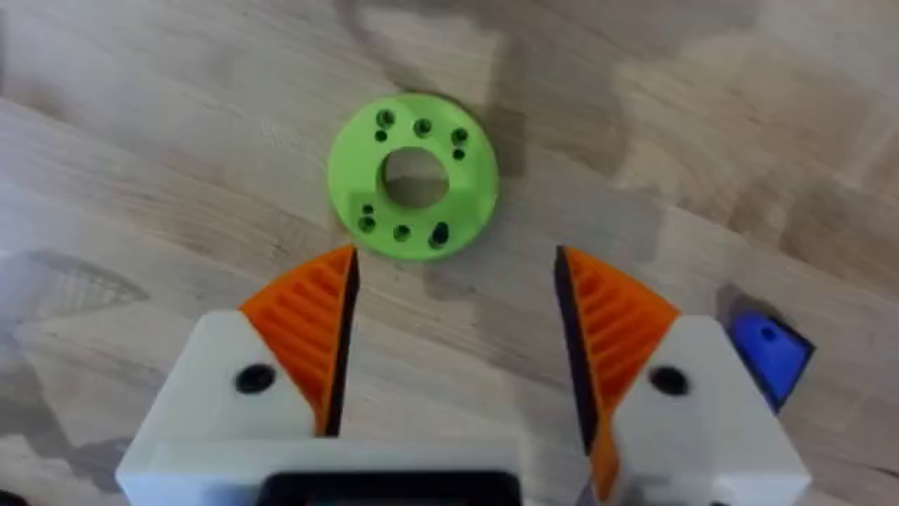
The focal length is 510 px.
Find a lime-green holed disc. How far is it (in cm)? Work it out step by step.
Pixel: (413, 120)
Opposite edges: (327, 176), (497, 176)
Size in pixels = 497 - 327 = 170 px
Real size: about 8.7 cm
Depth = focal length * real size / size in pixels = 510 * 8.7 / 170 = 26.1 cm
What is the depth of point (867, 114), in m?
0.266
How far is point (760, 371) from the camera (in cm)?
28.1
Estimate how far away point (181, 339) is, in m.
0.322
